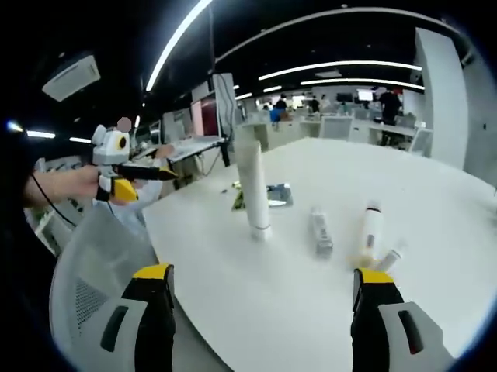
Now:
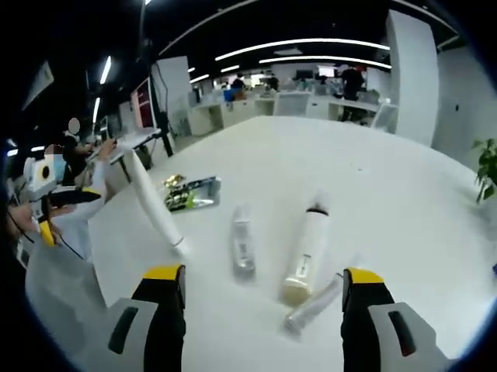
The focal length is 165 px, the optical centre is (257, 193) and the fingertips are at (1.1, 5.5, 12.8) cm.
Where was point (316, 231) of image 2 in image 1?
[375, 223]
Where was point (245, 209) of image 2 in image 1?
[318, 207]
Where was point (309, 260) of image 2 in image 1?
[373, 239]
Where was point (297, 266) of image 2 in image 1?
[364, 244]
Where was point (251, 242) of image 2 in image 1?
[327, 228]
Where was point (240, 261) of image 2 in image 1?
[322, 240]
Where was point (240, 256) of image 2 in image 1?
[322, 236]
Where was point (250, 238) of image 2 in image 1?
[326, 225]
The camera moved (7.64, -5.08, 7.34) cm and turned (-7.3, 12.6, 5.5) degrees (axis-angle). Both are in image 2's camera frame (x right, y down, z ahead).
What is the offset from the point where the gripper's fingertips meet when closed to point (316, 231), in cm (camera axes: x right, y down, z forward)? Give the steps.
Match in image 1: (375, 223)
Lens distortion: large, but it mostly cancels out here
Without the rotation = (375, 223) rotated by (7.3, -12.6, -5.5) degrees = (327, 191)
Parallax in y = 191 - 231 = -40 px
Pixels from centre = 191 - 193 = -2 px
Depth = (focal length * move down - pixels from centre * move ahead) / parallax = (165 * (-5.08) - (-2) * 7.34) / (-40) = (-838.2 - (-14.68)) / (-40) = -823.52 / (-40) = 20.6 cm
Right of the camera ≈ 7.8 cm
Down from the camera ≈ 5.2 cm
Offset = (right, down, depth) - fingertips = (7.8, 5.2, 20.6) - (1.1, 5.5, 12.8) = (6.7, -0.3, 7.8) cm
If I closed now, would that point be between the fingertips? no
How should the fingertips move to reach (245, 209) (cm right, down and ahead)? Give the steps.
Match in image 1: (318, 207)
Lens distortion: too large to triangulate
Depth by eye ≈ 28.0 cm
Right of the camera = (x - centre x) * depth / focal length = (245 - 257) * 28.0 / 165 = -2.0 cm
Down from the camera = (y - centre y) * depth / focal length = (209 - 193) * 28.0 / 165 = 2.7 cm
Offset = (right, down, depth) - fingertips = (-2.0, 2.7, 28.0) - (1.1, 5.5, 12.8) = (-3.1, -2.8, 15.2) cm
If I closed now, would that point be between the fingertips? no
